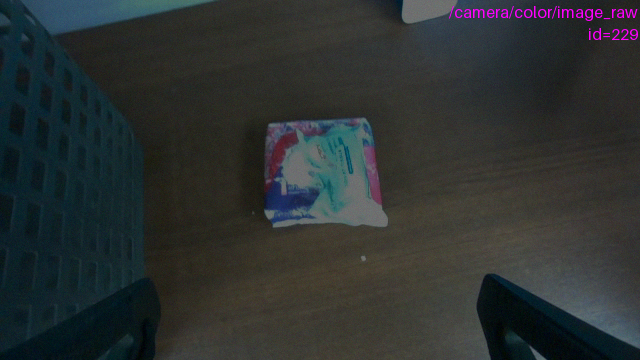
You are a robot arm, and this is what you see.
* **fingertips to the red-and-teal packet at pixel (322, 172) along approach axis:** 260 mm.
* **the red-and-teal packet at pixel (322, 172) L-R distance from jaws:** 2 mm right.
